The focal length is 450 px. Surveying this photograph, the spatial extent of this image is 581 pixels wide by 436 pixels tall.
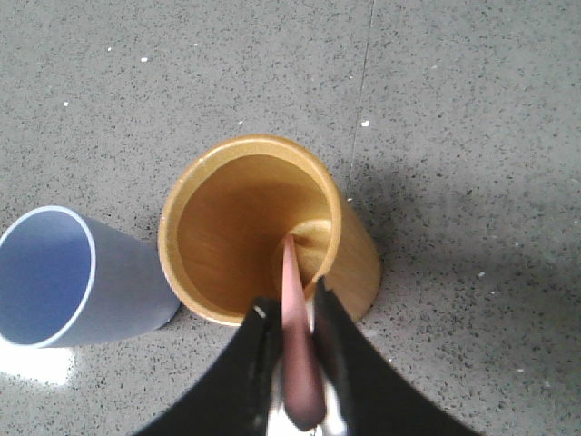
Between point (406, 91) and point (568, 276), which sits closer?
point (568, 276)

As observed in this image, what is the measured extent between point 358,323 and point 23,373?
0.273 meters

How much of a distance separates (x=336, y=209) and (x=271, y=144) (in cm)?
4.2

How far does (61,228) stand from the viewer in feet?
0.895

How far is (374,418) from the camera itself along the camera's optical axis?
0.209 feet

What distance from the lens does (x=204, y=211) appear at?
0.706 ft

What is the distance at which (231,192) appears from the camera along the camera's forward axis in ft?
0.737

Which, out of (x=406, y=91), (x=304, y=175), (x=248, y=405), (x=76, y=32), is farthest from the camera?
(x=76, y=32)

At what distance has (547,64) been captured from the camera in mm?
294

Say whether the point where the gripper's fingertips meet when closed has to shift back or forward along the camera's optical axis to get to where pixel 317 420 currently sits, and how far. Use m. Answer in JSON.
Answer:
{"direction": "back", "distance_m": 0.030}

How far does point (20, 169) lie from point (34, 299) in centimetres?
20.5

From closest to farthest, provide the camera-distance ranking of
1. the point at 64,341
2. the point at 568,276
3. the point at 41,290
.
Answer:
the point at 64,341
the point at 568,276
the point at 41,290

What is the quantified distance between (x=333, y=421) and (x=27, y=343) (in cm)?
21.0

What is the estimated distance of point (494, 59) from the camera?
30.6 cm

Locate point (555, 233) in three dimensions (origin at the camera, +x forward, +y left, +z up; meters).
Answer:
(0.264, -0.156, -0.015)

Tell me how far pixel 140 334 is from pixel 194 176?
156 mm

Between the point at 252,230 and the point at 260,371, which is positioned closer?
the point at 260,371

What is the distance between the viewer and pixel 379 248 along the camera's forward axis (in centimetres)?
29.4

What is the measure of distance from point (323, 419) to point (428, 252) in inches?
8.38

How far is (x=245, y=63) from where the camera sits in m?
0.376

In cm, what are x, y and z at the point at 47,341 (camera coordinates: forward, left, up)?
(22.7, 12.1, -6.8)

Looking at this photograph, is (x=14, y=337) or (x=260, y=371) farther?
(x=14, y=337)

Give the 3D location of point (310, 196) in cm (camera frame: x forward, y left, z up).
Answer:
(25.0, -1.3, 0.6)

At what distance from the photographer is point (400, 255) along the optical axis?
0.289 meters

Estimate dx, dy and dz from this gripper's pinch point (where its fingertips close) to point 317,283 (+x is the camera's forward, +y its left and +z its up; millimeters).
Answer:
(34, -7, 6)

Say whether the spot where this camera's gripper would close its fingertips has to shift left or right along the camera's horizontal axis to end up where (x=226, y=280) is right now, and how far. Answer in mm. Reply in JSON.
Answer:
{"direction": "left", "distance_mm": 34}

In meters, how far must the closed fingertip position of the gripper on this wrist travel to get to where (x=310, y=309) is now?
0.047
